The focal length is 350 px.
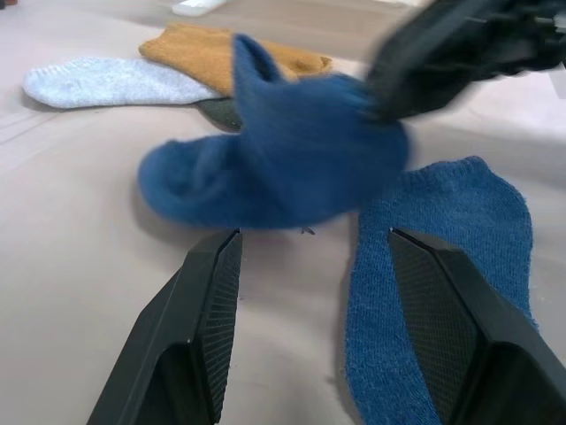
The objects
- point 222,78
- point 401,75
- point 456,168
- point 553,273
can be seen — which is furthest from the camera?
point 222,78

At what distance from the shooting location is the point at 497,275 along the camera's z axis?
155 mm

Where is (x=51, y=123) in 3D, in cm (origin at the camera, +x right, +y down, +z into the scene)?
(-16.1, -6.3, 24.1)

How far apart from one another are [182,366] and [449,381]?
5.2 centimetres

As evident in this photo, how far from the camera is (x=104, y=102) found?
258 millimetres

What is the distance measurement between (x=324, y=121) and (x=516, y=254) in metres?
0.123

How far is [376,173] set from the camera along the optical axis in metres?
0.120

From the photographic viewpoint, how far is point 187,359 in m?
0.061

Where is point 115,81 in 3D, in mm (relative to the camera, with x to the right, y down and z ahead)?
(-133, -106, 275)

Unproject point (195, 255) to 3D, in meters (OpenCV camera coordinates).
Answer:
(-0.020, 0.010, 0.079)

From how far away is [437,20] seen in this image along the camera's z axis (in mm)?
107

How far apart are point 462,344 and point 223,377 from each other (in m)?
0.049

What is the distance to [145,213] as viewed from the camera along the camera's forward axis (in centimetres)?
18.1

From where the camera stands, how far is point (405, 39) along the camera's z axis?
11.2 cm

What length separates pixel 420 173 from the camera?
0.203 m

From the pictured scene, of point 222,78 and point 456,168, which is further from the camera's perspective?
point 222,78

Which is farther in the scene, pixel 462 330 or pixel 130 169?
pixel 130 169

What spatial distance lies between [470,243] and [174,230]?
14.6 cm

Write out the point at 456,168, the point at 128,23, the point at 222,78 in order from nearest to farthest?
1. the point at 456,168
2. the point at 222,78
3. the point at 128,23

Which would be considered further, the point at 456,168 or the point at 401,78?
the point at 456,168

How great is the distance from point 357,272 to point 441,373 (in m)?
0.085

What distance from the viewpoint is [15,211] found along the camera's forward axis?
17.8cm

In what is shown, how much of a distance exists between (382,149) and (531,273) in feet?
0.366
